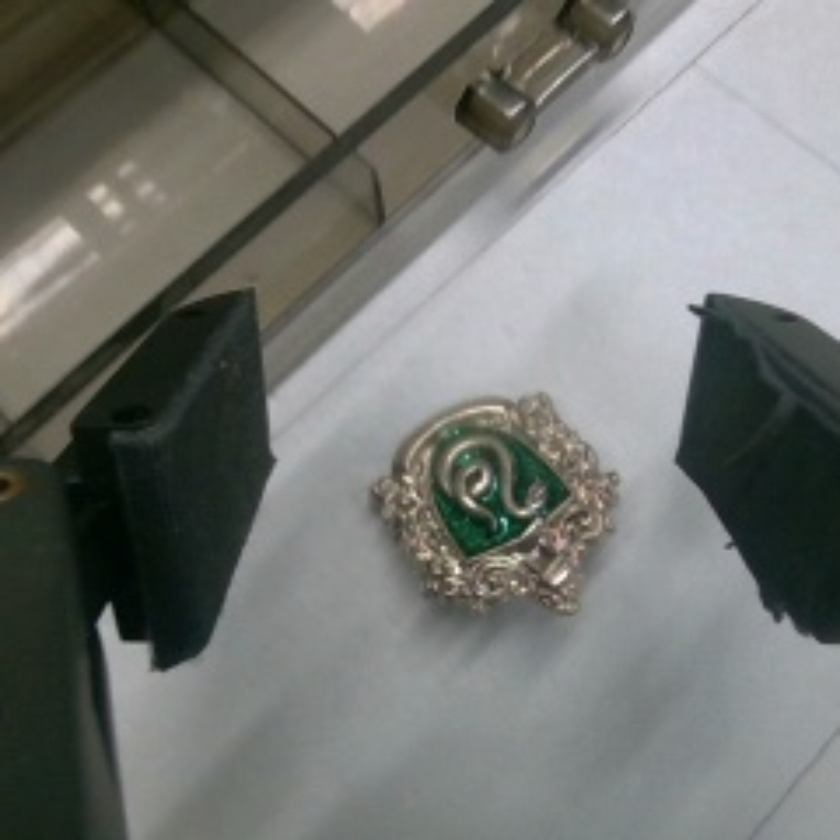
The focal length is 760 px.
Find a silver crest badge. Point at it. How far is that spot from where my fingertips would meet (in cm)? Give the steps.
Where the fingertips would meet: pixel (460, 387), depth ≈ 10.8 cm
Silver crest badge: pixel (495, 498), depth ≈ 11.7 cm
Forward = object depth − fingertip depth = 11.7 − 10.8 = 0.9 cm
Right of the fingertips ≈ 0.6 cm
Down from the fingertips ≈ 1.7 cm
Straight-line distance = √(forward² + right² + down²) = √(0.9² + 0.6² + 1.7²) = 2.0 cm
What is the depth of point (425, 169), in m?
0.134
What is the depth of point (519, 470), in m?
0.119
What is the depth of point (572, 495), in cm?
11.5
